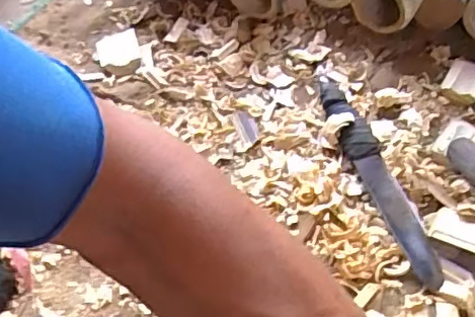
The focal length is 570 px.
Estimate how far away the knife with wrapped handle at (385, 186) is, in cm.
62.0
